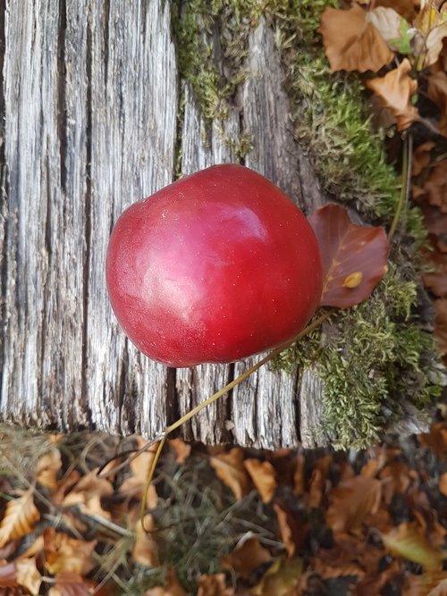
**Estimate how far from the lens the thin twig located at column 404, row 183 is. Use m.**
0.322

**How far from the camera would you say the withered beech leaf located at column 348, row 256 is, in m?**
0.290

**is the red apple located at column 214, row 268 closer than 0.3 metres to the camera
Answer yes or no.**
Yes

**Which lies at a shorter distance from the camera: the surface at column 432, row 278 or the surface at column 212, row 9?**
surface at column 212, row 9

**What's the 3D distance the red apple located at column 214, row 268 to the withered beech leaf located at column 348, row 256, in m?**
0.079

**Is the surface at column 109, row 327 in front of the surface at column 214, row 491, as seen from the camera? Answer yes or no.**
Yes

